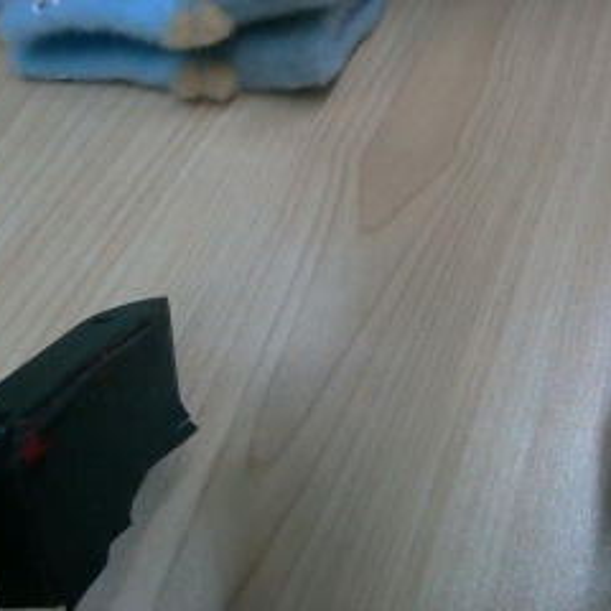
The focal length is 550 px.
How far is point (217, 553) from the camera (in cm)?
9.7
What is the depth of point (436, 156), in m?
0.14
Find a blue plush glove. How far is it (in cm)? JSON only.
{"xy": [207, 49], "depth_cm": 15.2}
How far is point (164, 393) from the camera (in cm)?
8.5
